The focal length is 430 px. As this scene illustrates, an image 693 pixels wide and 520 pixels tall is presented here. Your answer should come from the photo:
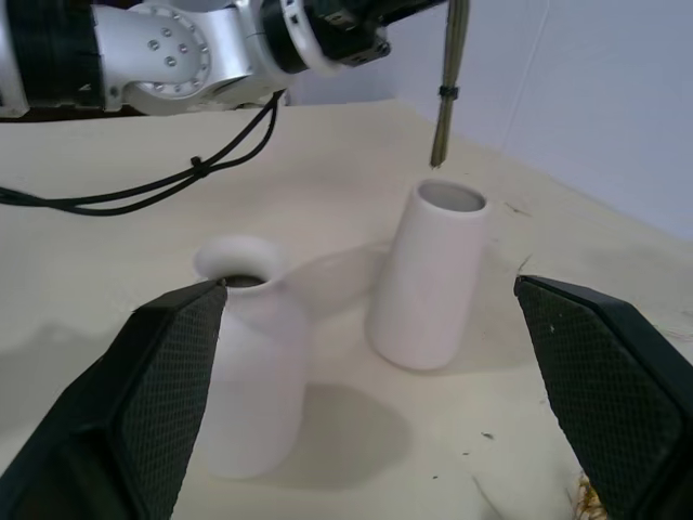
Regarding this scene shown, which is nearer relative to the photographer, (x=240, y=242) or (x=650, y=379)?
(x=650, y=379)

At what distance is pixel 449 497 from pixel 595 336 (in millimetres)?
228

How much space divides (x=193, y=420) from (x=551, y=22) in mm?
768

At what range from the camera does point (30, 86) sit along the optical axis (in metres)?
0.210

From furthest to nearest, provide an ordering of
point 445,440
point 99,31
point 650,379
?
point 445,440 > point 99,31 > point 650,379

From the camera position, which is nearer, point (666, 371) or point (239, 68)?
point (666, 371)

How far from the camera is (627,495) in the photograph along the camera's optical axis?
0.212ft

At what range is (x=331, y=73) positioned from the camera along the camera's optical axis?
25.3 cm

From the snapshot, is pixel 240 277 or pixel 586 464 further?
pixel 240 277

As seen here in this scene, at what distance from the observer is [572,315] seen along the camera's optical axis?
0.261 feet

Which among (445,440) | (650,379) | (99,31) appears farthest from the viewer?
(445,440)

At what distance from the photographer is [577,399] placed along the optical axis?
0.253ft

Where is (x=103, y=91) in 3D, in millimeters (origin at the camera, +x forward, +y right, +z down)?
(226, -127, -89)

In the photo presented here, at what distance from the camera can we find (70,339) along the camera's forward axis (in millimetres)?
322

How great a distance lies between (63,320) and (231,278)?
0.648 feet

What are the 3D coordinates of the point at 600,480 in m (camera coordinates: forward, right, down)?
(0.071, 0.043, 0.037)

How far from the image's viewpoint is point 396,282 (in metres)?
0.312

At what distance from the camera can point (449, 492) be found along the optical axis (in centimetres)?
26.0

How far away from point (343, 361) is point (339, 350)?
0.039 feet

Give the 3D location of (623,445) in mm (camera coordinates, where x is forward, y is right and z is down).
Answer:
(65, 43, 29)

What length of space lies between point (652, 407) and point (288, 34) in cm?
24.3

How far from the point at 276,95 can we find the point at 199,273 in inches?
6.93

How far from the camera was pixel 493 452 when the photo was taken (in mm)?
286
